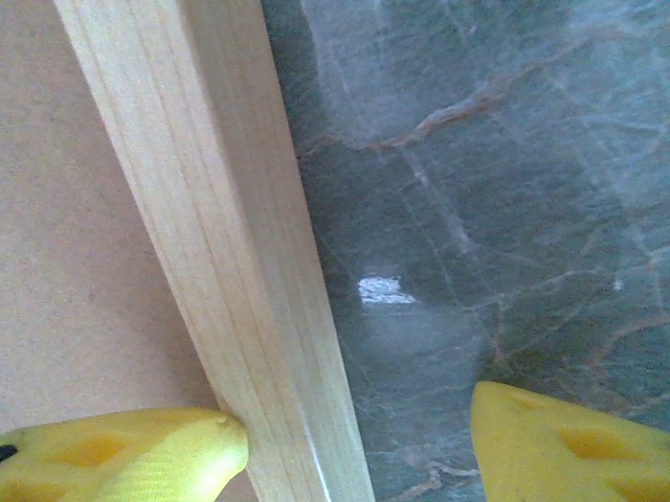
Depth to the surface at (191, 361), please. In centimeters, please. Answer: 10.9 cm
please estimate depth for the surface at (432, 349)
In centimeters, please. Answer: 9.3 cm
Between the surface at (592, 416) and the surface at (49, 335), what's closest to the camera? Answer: the surface at (592, 416)
